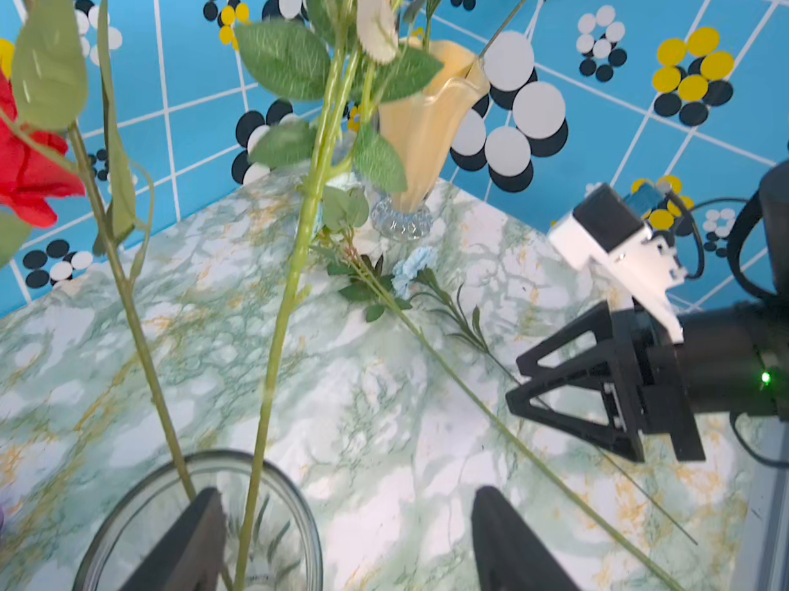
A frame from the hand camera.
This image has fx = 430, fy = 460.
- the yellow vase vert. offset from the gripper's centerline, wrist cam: 0.6 centimetres up
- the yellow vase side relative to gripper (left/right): Right
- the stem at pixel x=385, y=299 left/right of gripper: Right
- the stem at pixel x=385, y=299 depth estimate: 52.7 centimetres
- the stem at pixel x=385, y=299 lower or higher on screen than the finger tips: Higher
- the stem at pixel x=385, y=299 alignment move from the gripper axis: 5.7 centimetres right, 18.3 centimetres down
